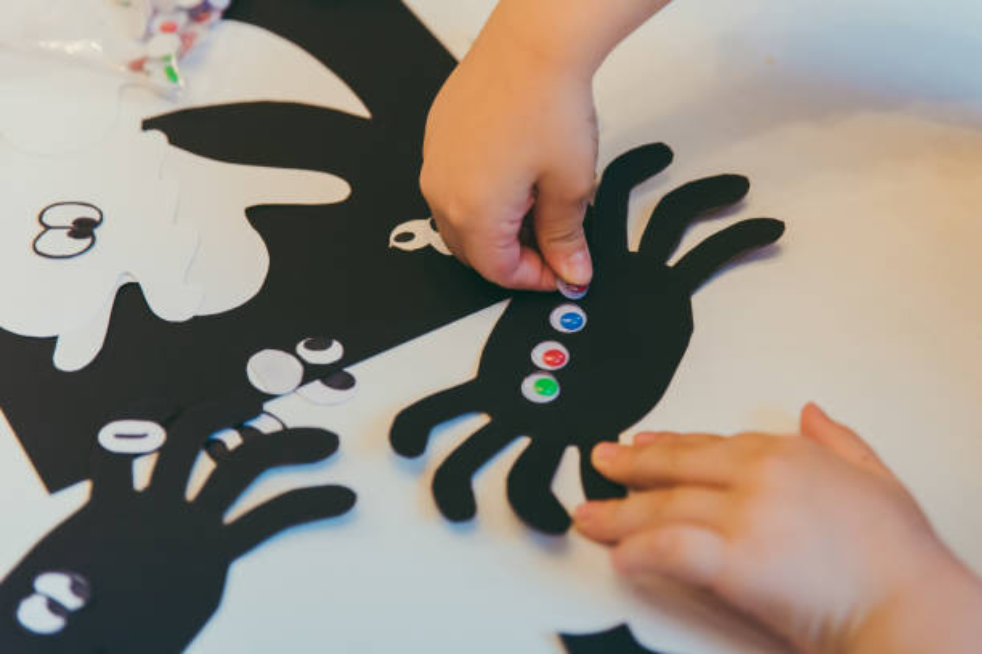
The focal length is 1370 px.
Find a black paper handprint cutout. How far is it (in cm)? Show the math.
Location: (584, 347)
Endpoints: (446, 516), (729, 177)
Span in the image = sqrt((729 - 446)^2 + (516 - 177)^2) = 442 px
True span: about 13.0 cm
Depth = focal length * true span / span in the image = 1370 * 13.0 / 442 = 40.3 cm
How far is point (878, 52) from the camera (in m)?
0.493
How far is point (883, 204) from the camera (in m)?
0.442
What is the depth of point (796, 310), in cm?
41.4
